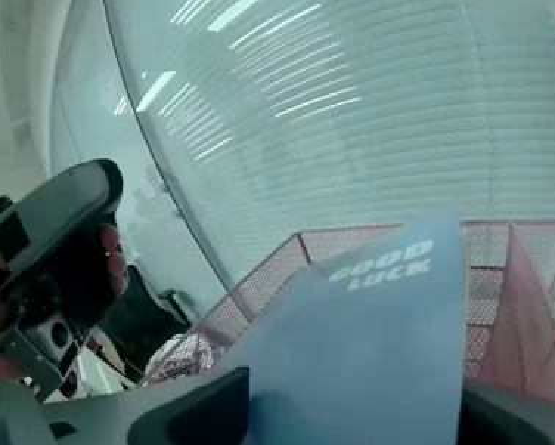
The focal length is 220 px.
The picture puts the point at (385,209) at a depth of 447 millimetres.
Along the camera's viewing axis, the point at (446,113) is 308 millimetres out.
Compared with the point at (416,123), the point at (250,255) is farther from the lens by 422 millimetres.
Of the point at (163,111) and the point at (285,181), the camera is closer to the point at (285,181).
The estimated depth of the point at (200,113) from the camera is 620 millimetres.
